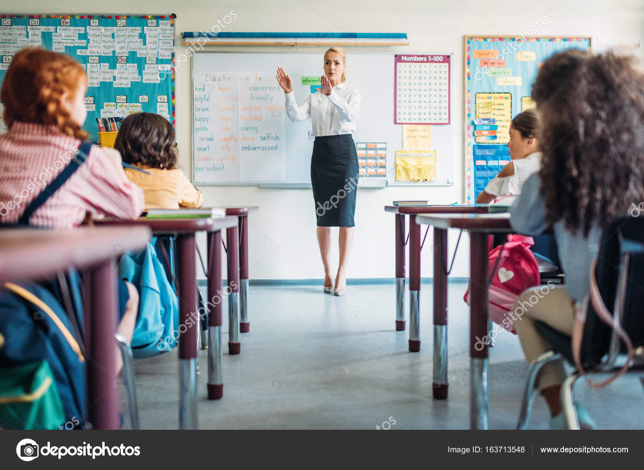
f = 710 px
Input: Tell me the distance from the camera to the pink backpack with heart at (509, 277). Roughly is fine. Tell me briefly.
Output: About 3.0 metres from the camera.
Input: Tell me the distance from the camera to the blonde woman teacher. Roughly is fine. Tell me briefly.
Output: About 4.9 metres from the camera.
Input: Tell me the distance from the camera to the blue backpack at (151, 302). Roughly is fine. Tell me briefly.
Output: About 2.8 metres from the camera.
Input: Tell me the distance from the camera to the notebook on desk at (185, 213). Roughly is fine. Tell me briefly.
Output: About 2.6 metres from the camera.
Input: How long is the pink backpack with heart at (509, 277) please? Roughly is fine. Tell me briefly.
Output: around 0.4 metres
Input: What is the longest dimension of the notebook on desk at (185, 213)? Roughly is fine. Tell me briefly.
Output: around 0.3 metres
